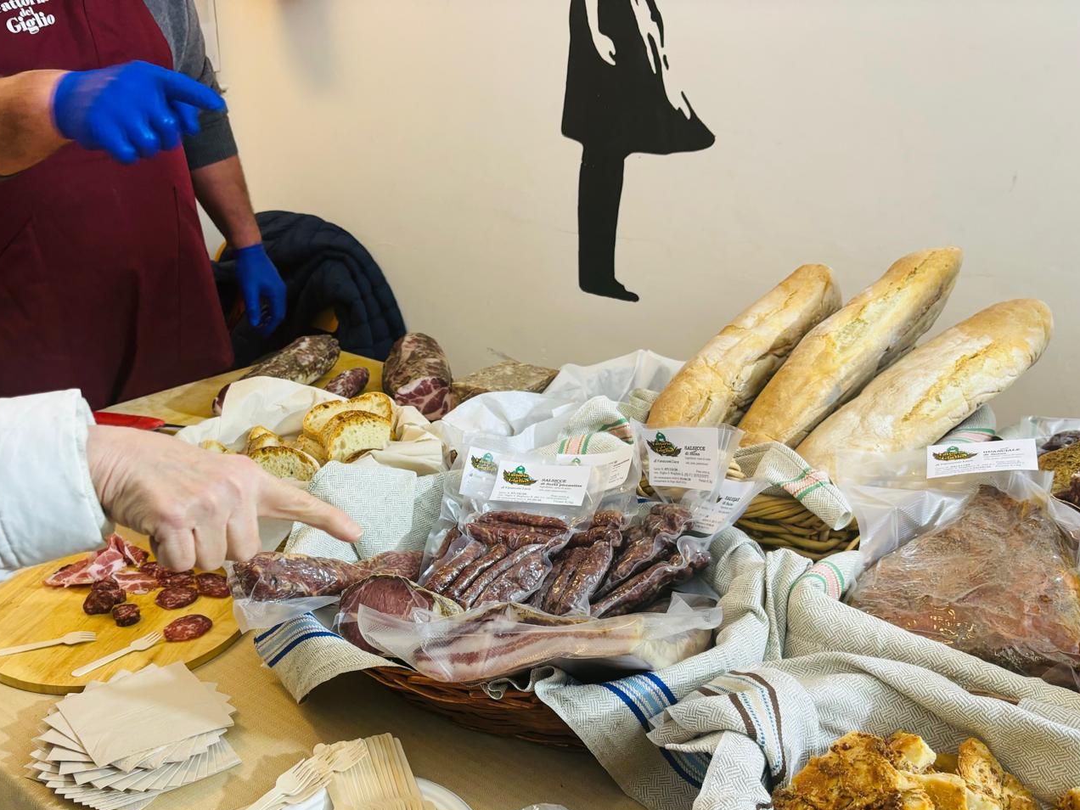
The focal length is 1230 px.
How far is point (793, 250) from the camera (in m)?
1.938
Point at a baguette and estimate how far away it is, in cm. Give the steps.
Position in the image: (936, 385)
Endpoints: (809, 461), (1050, 314)
Apparent size = √((1050 - 809)² + (461 - 314)²) = 282 px
Actual size ≈ 30.5 cm
Distance from the camera = focal length × actual size / apparent size = 1230 × 30.5 / 282 = 133.0 cm
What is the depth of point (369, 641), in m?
1.078
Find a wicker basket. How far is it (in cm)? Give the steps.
Position in the image: (483, 710)
Endpoints: (368, 674), (583, 745)
Apparent size = √((583 - 368)² + (745 - 674)²) = 226 px
Actual size ≈ 19.2 cm
Distance from the camera = focal length × actual size / apparent size = 1230 × 19.2 / 226 = 104.5 cm
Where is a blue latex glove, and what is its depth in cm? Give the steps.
Position in the image: (130, 109)
Endpoints: (52, 110), (226, 106)
Apparent size = √((226 - 52)² + (110 - 106)²) = 174 px
Actual size ≈ 20.4 cm
Distance from the camera = focal length × actual size / apparent size = 1230 × 20.4 / 174 = 144.2 cm
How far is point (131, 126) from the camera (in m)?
1.434
